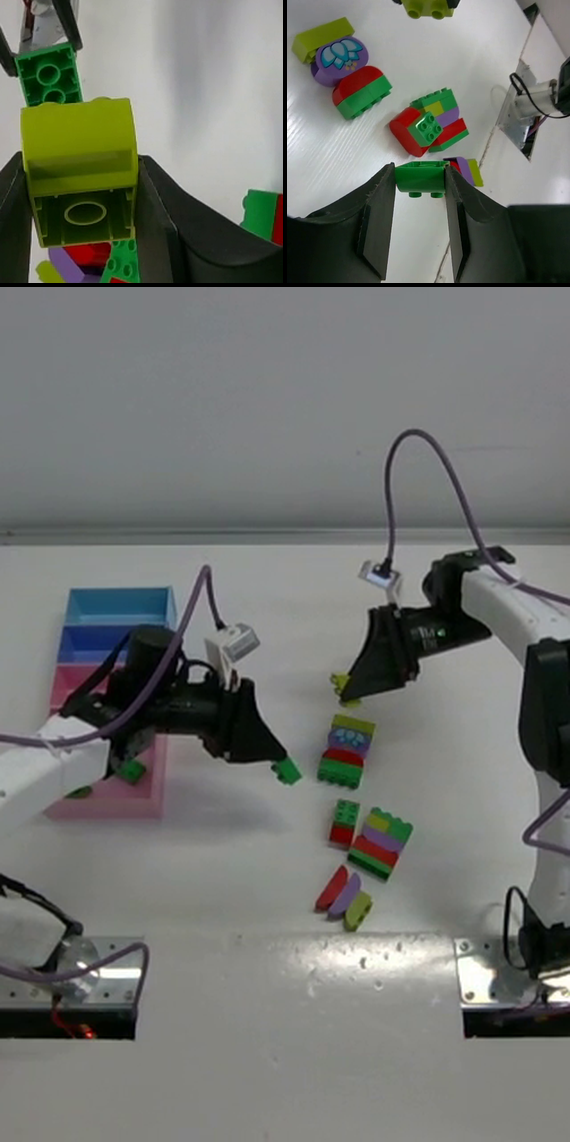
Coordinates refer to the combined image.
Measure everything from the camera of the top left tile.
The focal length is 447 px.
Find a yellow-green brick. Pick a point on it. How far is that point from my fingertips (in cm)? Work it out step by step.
Where the fingertips would meet: pixel (83, 166), depth: about 14.9 cm
Yellow-green brick: pixel (81, 164), depth: about 12.2 cm
Forward = object depth - fingertip depth = 12.2 - 14.9 = -2.7 cm
Right of the fingertips: about 0.0 cm
Down from the fingertips: about -0.4 cm
Total distance = sqrt(forward^2 + right^2 + down^2) = sqrt((-2.7)^2 + 0.0^2 + (-0.4)^2) = 2.7 cm
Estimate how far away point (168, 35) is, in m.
0.410
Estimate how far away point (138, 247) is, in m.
0.132
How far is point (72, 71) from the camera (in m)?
0.242
